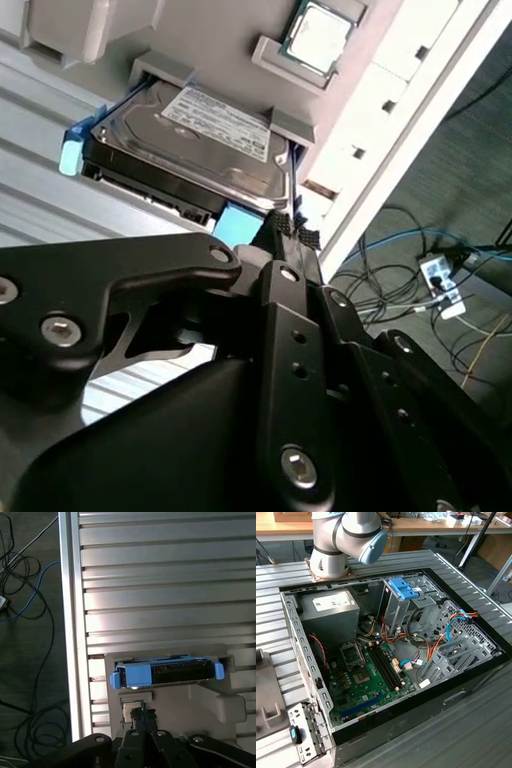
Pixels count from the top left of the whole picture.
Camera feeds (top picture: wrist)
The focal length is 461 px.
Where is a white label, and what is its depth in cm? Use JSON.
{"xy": [219, 117], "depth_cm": 27.7}
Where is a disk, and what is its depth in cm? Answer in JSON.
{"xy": [151, 159], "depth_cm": 20.3}
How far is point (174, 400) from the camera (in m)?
0.075
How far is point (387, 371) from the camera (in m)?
0.096
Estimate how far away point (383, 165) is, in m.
0.358
